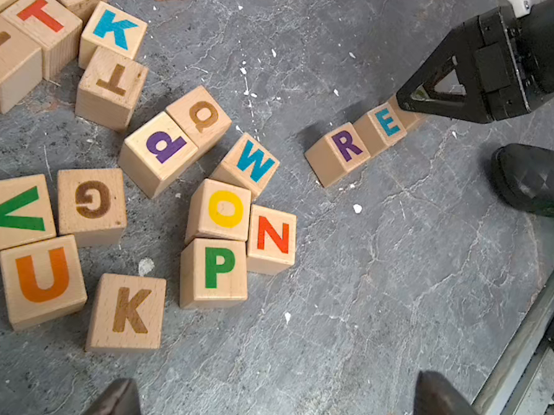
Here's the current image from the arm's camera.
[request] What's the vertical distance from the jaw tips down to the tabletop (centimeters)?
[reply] I'd estimate 14.4 centimeters.
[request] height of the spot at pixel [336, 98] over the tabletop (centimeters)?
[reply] It's 0.0 centimeters up.
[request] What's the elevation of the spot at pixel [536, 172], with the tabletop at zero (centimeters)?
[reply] It's 3.6 centimeters up.
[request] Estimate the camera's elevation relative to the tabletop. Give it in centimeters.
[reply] It's 24.0 centimeters up.
